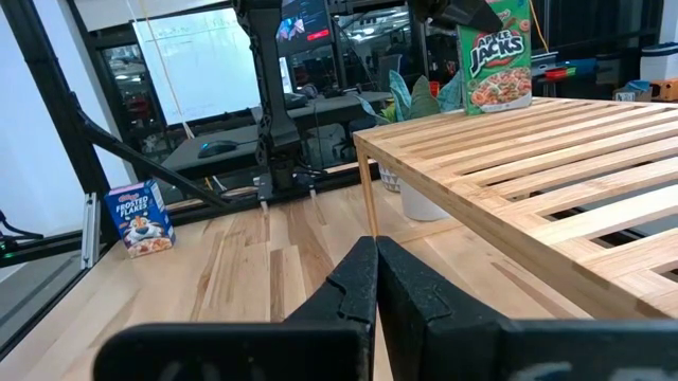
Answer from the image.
<question>To put the green cereal box at (x=495, y=53) at the blue cereal box at (x=135, y=202), which way in the frame must it move? Answer with up or down.</question>
<answer>down</answer>
<question>The green cereal box at (x=495, y=53) stays put; if you carried the blue cereal box at (x=135, y=202) there, would you move it right or left across the image?</question>
<answer>right</answer>
<question>versus the green cereal box at (x=495, y=53), is the blue cereal box at (x=135, y=202) farther or closer in camera depth?</question>
<answer>farther</answer>
